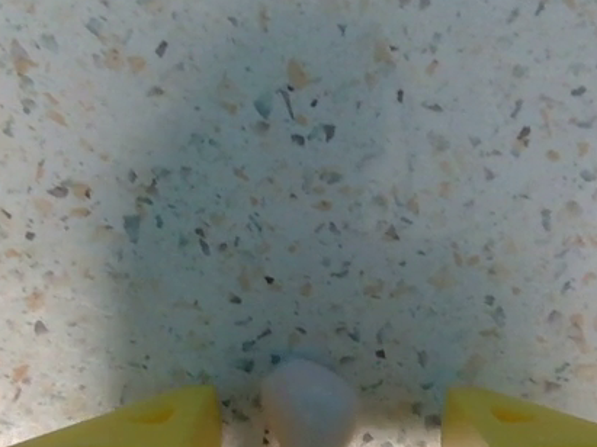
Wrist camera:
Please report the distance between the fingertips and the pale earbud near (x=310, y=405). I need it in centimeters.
Something like 0.6 centimeters.
